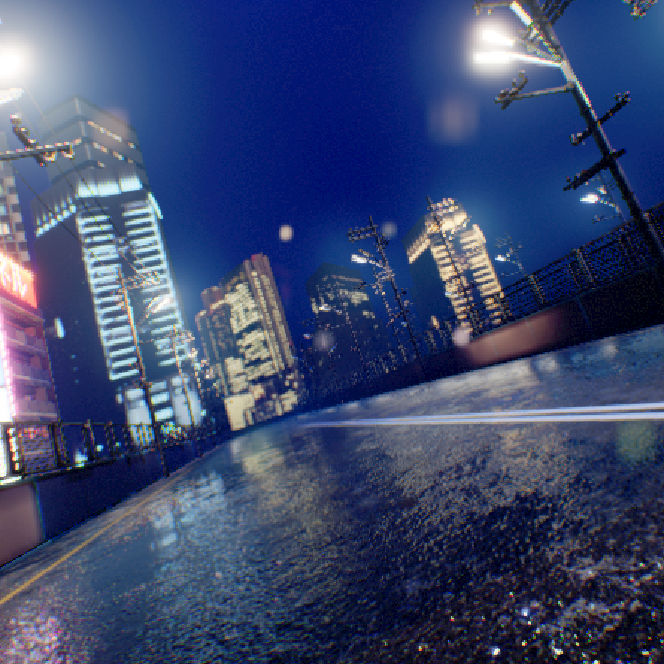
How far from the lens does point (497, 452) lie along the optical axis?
408 centimetres

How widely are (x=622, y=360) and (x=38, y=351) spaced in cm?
5103

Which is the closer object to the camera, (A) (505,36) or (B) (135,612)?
(B) (135,612)

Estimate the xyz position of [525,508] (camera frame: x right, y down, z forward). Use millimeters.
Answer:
(1046, 921, 2608)

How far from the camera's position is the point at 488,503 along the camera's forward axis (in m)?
2.90

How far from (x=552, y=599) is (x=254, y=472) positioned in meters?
8.86

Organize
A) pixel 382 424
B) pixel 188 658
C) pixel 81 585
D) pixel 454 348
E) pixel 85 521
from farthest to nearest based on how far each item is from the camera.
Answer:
1. pixel 454 348
2. pixel 85 521
3. pixel 382 424
4. pixel 81 585
5. pixel 188 658

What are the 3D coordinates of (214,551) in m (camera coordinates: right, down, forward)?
(-0.96, 1.80, 4.33)

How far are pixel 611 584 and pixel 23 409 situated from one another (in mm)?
47327

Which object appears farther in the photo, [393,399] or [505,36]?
[393,399]

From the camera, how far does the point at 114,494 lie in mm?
15870

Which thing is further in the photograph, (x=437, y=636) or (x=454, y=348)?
(x=454, y=348)

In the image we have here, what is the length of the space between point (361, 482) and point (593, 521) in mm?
2993

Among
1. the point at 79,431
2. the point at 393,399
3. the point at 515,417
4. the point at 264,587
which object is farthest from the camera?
the point at 79,431

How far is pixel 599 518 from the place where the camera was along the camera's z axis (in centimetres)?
215

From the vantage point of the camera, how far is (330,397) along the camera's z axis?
2333 inches

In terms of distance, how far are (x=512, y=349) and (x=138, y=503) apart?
13.2 metres

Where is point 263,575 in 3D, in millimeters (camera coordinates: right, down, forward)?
(-403, 1470, 3171)

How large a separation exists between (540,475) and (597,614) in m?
1.62

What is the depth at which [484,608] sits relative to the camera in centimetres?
181

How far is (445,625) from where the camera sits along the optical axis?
5.90ft

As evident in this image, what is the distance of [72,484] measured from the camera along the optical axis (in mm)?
12706

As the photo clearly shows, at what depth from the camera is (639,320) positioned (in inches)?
464
